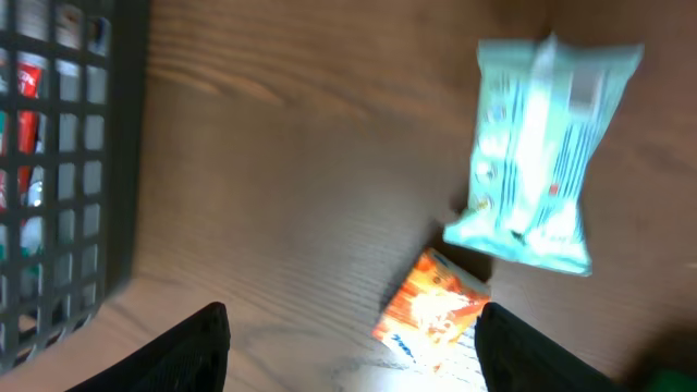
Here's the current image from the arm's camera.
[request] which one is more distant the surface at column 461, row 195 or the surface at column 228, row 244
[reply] surface at column 228, row 244
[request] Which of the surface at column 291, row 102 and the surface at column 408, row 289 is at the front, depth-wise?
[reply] surface at column 408, row 289
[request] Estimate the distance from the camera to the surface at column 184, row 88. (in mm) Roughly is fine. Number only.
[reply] 303
